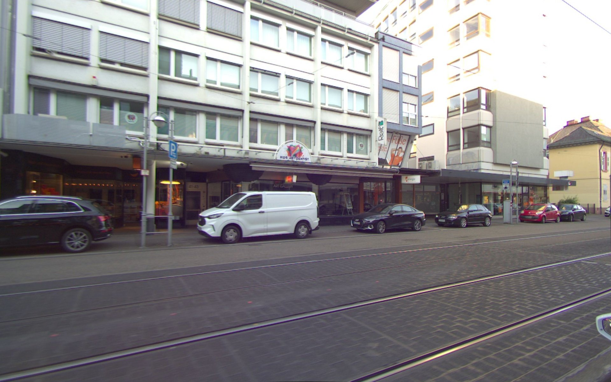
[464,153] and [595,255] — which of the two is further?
[464,153]

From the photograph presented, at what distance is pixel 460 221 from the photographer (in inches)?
754

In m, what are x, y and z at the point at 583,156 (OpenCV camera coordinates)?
(36.01, -4.65, 41.00)

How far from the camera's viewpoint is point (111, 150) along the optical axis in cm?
1245

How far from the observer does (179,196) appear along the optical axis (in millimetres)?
18702

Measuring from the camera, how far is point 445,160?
1203 inches

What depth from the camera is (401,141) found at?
23.9 metres

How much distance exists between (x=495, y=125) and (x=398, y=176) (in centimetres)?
1358

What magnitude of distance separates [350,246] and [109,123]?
10.9 meters

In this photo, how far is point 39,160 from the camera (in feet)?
41.8

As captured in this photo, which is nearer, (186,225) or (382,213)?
(382,213)

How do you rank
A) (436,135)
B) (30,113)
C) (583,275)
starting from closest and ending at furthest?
1. (583,275)
2. (30,113)
3. (436,135)

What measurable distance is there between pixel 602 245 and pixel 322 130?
13.9m

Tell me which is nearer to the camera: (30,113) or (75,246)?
(75,246)

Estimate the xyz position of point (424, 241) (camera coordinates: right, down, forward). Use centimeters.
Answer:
(436, 172, 1164)

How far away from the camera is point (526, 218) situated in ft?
79.0

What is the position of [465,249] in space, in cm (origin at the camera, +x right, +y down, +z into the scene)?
(459, 157, 912)

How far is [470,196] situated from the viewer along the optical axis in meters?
31.1

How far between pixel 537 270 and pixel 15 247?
14.4 meters

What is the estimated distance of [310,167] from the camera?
16.8 metres

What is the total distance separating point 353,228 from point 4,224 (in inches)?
533

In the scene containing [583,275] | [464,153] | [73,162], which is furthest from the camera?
[464,153]

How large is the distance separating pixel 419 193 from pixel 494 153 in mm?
8078
